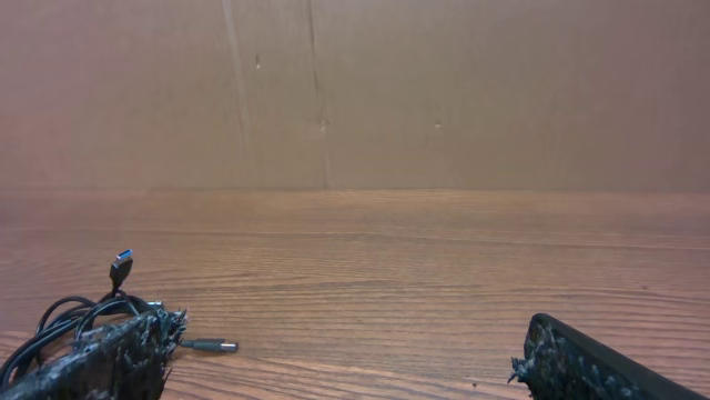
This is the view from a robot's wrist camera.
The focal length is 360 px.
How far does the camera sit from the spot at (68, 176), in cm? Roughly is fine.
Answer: It's roughly 76 cm from the lens.
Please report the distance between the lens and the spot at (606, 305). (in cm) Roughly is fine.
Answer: I'd say 34 cm.
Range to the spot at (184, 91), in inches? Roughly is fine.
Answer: About 25 in from the camera.
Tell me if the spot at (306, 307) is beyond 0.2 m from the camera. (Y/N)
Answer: Y
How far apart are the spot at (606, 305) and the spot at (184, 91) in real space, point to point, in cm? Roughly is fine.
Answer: It's about 68 cm.
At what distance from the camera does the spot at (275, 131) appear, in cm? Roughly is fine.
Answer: About 63 cm.
